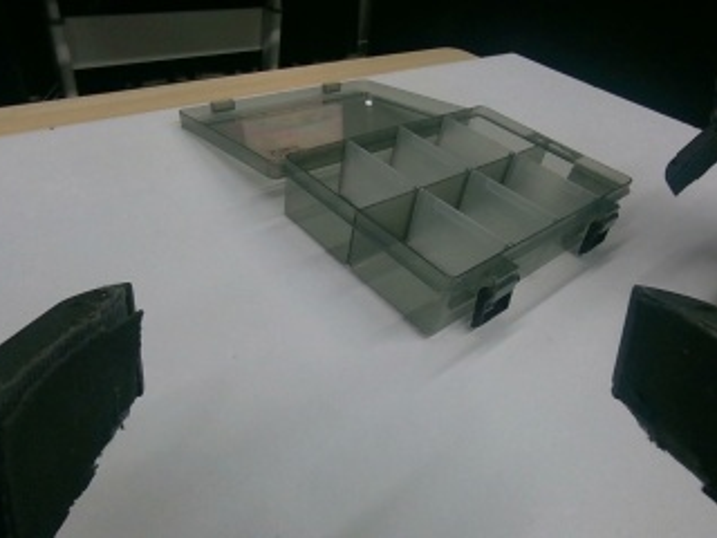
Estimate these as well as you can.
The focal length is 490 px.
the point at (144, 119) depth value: 0.38 m
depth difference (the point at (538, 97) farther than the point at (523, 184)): 0.21 m
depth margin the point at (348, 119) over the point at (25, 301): 0.20 m
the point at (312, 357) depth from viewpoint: 0.23 m
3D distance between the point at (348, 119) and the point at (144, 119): 0.17 m
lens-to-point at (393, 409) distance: 0.22 m
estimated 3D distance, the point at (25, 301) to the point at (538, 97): 0.52 m
